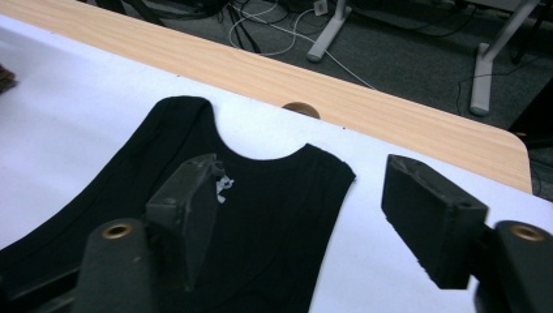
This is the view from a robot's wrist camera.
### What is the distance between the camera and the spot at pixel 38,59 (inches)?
Estimated at 13.5 in.

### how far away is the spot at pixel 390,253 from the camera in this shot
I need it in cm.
Its depth is about 22.2 cm.

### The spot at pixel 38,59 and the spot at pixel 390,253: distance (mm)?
Roughly 444 mm.

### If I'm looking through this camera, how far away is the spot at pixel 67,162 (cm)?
Depth: 26.3 cm.

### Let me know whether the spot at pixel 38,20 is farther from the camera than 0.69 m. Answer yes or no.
No

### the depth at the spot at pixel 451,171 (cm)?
26.5 cm, roughly.

